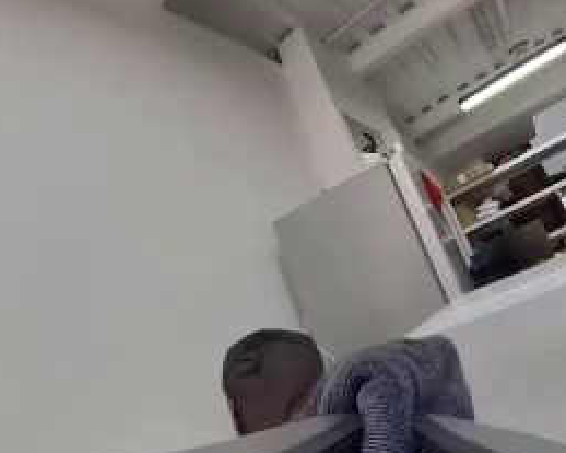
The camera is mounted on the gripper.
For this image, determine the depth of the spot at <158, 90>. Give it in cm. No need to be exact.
133 cm
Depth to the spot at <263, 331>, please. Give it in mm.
780 mm
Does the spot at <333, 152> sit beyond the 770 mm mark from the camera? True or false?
true
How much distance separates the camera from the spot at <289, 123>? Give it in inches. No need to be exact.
75 in
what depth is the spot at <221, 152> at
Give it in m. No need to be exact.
1.42 m
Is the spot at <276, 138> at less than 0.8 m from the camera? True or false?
false
